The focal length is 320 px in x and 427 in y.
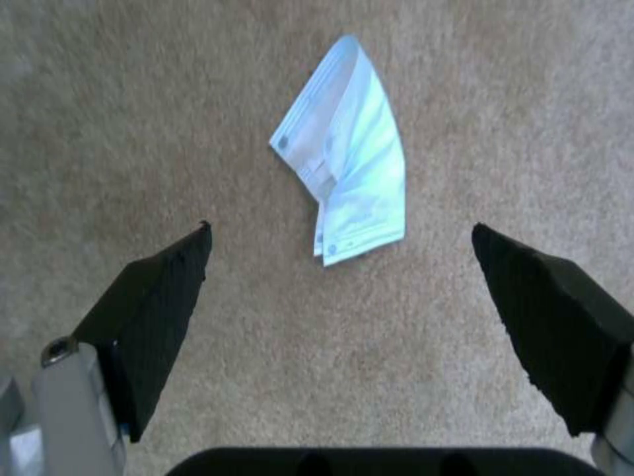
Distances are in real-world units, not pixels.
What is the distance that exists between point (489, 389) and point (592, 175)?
219mm

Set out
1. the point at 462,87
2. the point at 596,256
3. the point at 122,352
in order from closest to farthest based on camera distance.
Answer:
the point at 122,352 → the point at 462,87 → the point at 596,256

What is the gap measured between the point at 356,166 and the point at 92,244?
189mm

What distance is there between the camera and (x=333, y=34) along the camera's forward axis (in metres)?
0.252

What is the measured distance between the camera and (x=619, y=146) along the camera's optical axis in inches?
14.72

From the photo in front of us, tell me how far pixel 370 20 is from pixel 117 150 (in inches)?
8.04

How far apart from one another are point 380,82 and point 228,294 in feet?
0.562

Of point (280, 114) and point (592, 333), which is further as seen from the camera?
point (280, 114)

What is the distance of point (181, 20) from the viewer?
22.1 centimetres

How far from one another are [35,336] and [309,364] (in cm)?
19.5

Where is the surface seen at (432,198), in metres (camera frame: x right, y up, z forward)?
(0.107, 0.028, 0.299)

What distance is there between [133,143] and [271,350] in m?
0.155

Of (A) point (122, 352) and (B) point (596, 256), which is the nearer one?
(A) point (122, 352)

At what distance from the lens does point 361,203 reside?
25.7 centimetres

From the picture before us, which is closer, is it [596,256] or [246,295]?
[246,295]

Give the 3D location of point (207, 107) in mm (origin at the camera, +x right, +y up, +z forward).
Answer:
(-79, 70, 229)

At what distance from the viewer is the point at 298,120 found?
248 mm

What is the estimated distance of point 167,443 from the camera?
0.249m

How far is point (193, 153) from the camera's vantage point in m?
0.229

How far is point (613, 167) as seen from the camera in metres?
0.374

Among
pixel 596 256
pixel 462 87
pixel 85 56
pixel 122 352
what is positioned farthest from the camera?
pixel 596 256

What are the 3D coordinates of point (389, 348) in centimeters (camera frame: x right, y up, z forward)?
(6.9, -7.8, 30.5)

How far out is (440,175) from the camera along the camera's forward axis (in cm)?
29.8
